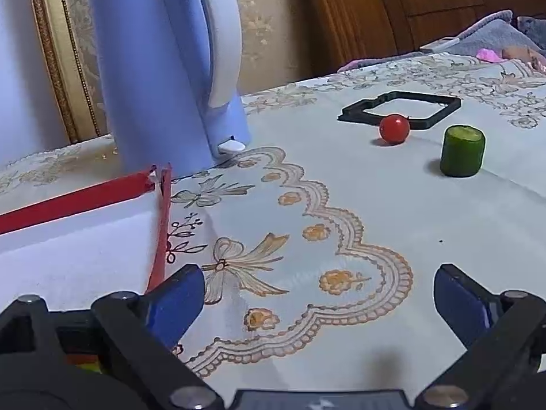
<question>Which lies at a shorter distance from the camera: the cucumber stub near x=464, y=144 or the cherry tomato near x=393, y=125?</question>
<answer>The cucumber stub</answer>
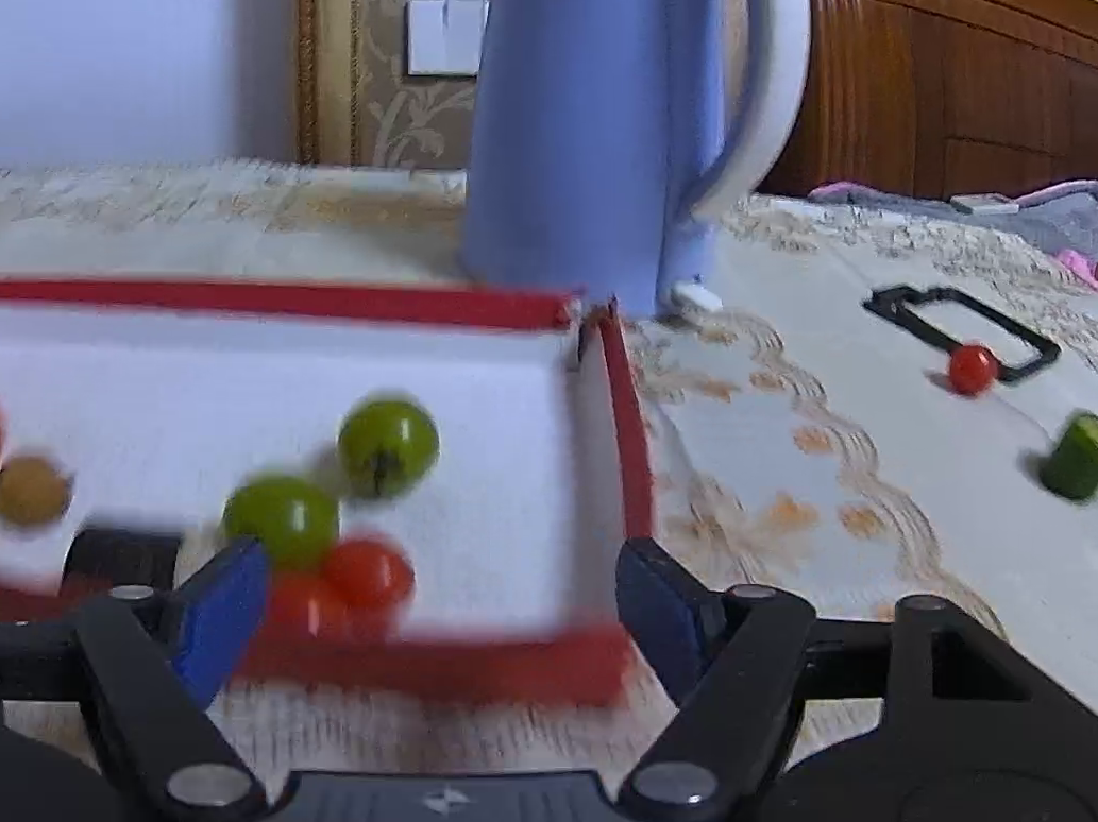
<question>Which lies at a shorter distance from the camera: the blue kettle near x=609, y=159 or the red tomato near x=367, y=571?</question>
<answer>The red tomato</answer>
